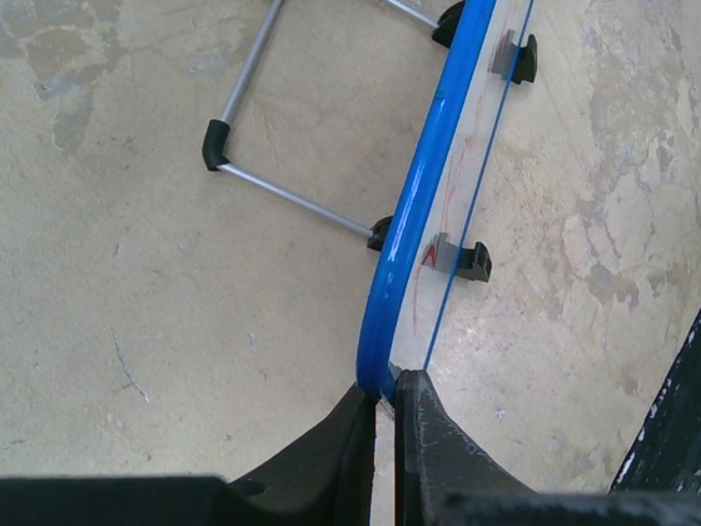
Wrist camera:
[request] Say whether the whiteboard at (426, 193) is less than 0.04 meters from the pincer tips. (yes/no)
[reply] no
